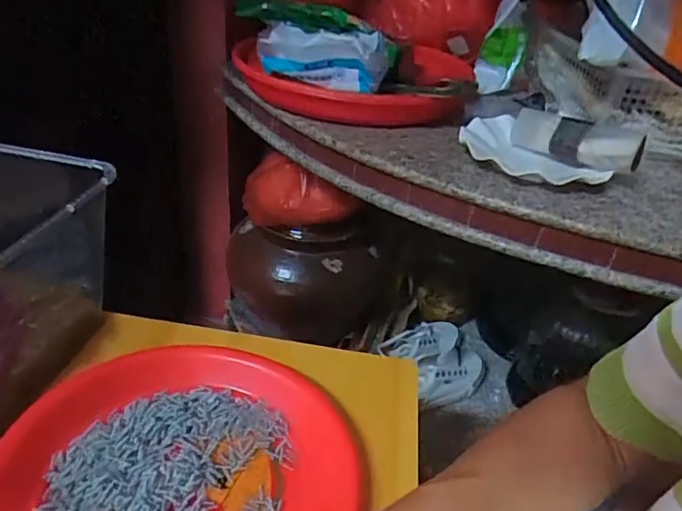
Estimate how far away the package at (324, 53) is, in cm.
69.4
